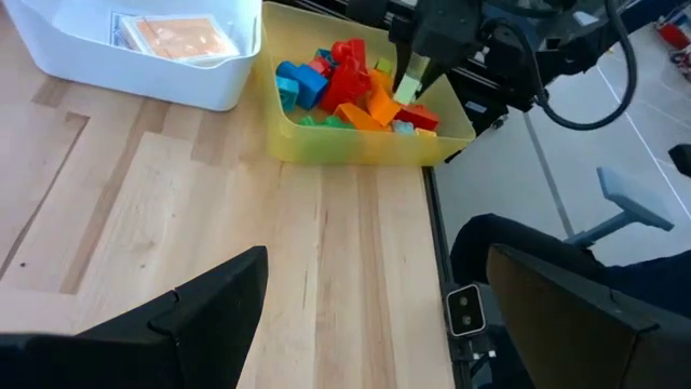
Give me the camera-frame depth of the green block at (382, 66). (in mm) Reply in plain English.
It's 496 mm away.
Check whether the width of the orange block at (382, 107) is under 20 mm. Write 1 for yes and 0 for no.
0
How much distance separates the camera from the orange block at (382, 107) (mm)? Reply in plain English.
I'd estimate 425 mm.
